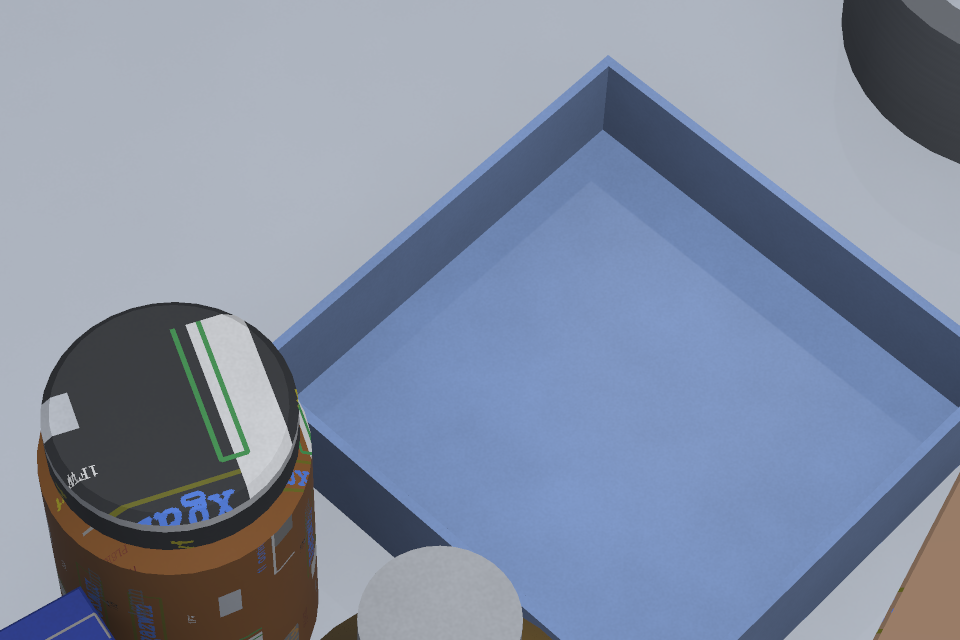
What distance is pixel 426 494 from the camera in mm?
794

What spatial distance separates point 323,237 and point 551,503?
0.098 meters

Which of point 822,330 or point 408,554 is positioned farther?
point 822,330

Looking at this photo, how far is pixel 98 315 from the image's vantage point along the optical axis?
0.822 meters

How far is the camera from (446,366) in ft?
2.668

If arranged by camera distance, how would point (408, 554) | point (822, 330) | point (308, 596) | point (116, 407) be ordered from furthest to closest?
1. point (822, 330)
2. point (308, 596)
3. point (116, 407)
4. point (408, 554)

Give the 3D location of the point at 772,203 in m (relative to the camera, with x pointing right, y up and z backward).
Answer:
(0.073, 0.029, -0.812)

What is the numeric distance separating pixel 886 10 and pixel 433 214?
0.130 m

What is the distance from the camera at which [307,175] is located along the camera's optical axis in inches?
33.31

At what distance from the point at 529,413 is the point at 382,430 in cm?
3.7

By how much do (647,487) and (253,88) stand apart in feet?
0.519

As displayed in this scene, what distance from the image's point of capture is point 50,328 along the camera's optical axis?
820mm

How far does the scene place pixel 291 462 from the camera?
0.698 m

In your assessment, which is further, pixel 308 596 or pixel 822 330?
pixel 822 330

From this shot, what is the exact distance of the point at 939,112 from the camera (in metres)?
0.840

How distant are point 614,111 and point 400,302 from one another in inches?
3.03

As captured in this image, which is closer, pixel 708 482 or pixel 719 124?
pixel 708 482

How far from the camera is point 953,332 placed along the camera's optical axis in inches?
31.05

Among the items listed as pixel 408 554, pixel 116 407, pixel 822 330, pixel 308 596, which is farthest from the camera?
pixel 822 330

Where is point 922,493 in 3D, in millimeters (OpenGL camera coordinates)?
(109, -43, -794)

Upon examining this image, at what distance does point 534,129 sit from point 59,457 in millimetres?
182

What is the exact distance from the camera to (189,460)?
0.689 metres

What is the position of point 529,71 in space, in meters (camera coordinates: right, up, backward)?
(0.013, 0.067, -0.865)
